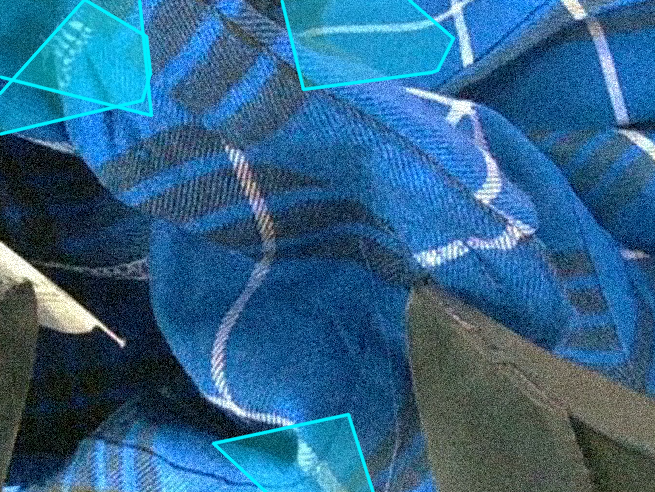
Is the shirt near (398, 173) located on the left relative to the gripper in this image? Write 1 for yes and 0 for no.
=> 0
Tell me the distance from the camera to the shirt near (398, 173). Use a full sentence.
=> The shirt near (398, 173) sits 13 cm from the camera.
